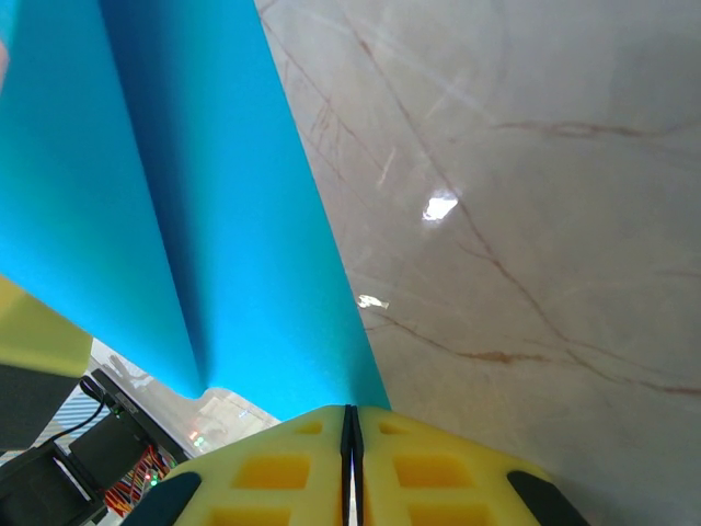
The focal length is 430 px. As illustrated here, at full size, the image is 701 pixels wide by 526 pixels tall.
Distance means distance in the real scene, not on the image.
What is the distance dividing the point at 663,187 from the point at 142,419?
0.494 meters

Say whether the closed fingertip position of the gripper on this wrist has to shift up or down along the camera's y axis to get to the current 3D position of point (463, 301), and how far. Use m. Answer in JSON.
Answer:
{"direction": "up", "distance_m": 0.030}

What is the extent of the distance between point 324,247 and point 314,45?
3.0 centimetres

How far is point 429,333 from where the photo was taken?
0.063 m

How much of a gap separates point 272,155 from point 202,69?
0.016m

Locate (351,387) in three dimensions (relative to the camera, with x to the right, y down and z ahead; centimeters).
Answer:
(0.1, 2.6, 9.0)

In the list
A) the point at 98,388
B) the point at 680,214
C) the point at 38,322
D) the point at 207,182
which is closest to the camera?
the point at 680,214

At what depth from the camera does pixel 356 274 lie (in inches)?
2.65

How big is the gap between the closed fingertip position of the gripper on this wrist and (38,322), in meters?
0.084

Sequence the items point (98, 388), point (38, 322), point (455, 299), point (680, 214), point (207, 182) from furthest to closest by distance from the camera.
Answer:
point (98, 388)
point (38, 322)
point (207, 182)
point (455, 299)
point (680, 214)

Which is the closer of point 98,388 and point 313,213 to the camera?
point 313,213

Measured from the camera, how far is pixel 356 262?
6.6 centimetres

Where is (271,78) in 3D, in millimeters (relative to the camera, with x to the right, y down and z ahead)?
(-10, -24, 55)

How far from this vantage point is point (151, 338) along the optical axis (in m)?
0.120

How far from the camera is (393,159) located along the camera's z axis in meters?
0.050

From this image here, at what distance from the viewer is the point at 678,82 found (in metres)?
0.030

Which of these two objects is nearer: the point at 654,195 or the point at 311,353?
the point at 654,195

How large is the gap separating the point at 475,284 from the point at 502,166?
0.016 metres

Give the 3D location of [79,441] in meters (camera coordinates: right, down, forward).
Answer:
(-0.263, 0.174, 0.422)

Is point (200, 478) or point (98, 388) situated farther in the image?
point (98, 388)

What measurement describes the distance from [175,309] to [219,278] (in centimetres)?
3.0

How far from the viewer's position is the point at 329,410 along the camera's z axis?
85 millimetres

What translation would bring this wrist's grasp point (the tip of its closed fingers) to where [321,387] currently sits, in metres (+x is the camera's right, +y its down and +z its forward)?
(-0.007, -0.007, 0.007)

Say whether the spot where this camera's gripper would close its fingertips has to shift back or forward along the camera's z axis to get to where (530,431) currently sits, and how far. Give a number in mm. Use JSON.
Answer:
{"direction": "back", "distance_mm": 32}

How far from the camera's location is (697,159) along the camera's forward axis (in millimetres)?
31

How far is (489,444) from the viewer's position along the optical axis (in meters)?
0.069
